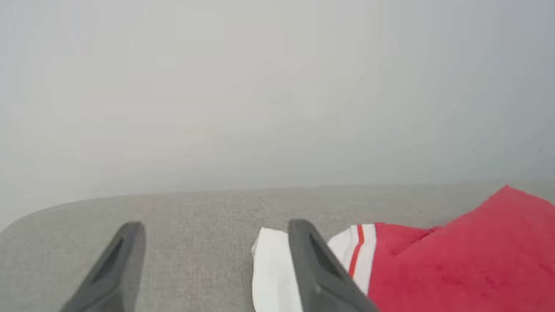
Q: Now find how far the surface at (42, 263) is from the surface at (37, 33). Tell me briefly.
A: 334 mm or so.
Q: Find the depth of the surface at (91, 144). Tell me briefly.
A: Looks like 533 mm.
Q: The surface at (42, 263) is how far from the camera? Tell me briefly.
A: I'd estimate 286 mm.
